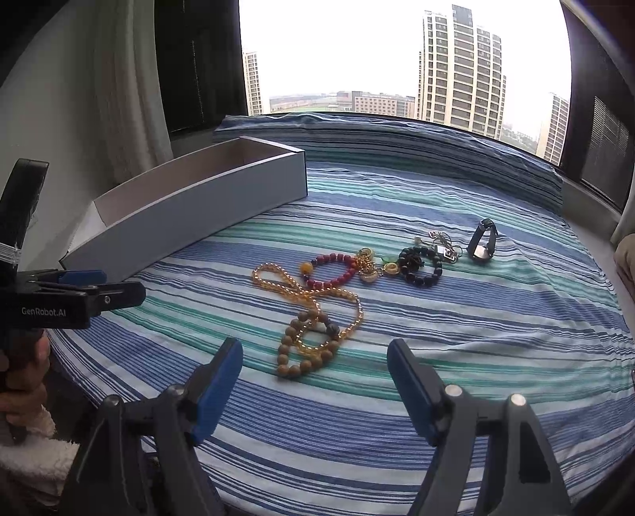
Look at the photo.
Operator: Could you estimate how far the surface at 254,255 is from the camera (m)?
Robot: Roughly 0.361 meters from the viewpoint.
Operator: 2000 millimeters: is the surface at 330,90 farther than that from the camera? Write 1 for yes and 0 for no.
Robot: 0
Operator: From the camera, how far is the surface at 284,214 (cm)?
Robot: 44.3 centimeters from the camera.
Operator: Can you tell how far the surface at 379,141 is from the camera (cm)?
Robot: 59.8 centimeters from the camera.
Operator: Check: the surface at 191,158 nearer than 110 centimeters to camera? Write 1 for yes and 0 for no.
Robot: 1
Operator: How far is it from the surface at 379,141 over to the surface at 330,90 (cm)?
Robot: That's roughly 30.6 centimeters.
